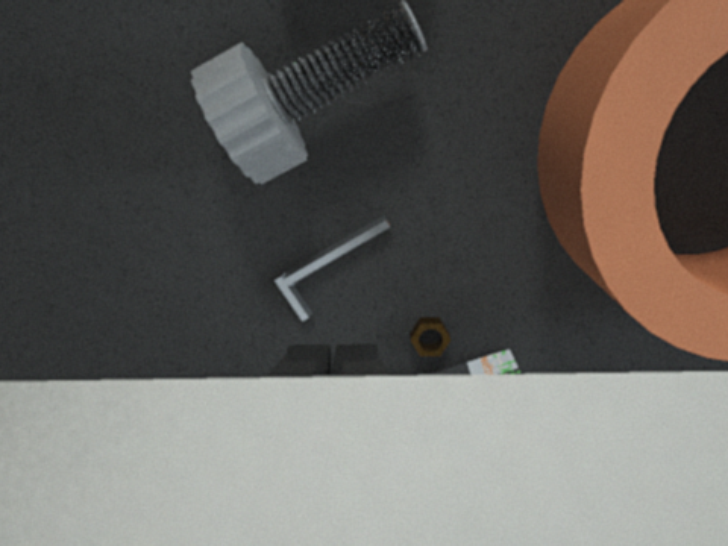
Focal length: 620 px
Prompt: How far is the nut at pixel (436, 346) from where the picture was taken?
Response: Approximately 9.0 in.

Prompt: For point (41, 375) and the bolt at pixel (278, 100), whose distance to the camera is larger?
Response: Point (41, 375).

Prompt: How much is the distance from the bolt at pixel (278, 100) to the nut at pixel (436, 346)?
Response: Approximately 4.1 in.

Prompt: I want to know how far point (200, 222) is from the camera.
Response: Approximately 8.7 in.

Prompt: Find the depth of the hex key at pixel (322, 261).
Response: Approximately 8.6 in.

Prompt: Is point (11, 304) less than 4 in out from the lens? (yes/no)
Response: No.

